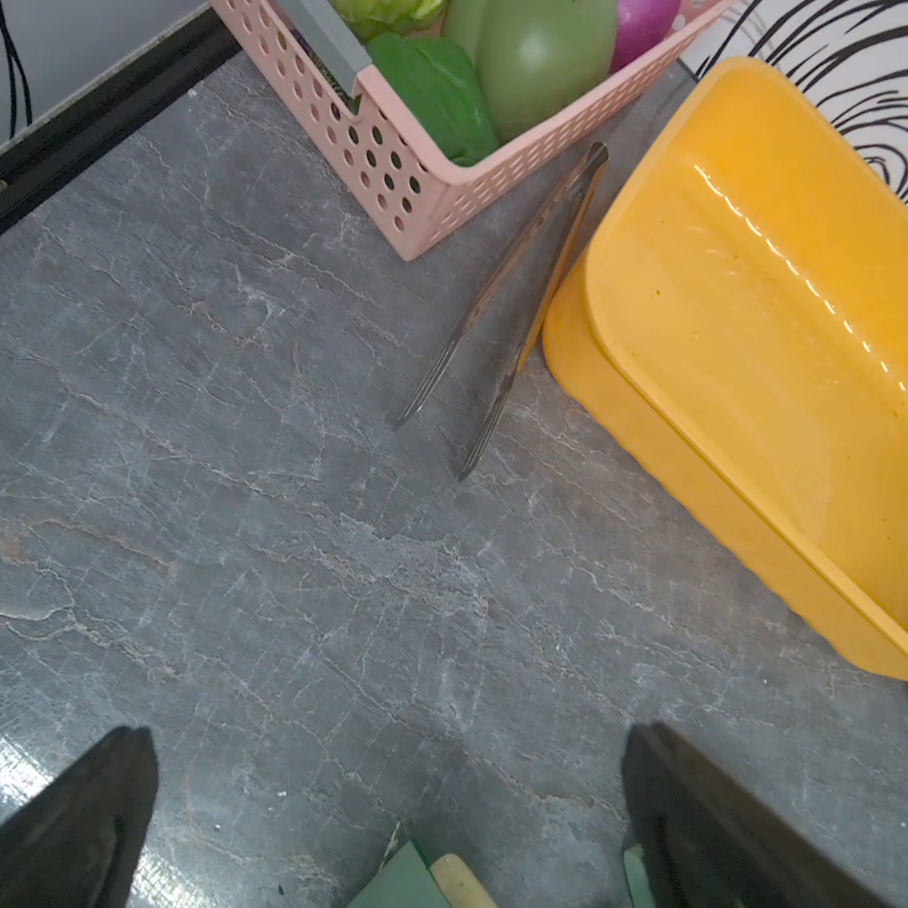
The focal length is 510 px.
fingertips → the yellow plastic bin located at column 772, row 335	42 centimeters
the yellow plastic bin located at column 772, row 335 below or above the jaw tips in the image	above
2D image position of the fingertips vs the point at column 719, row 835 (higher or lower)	higher
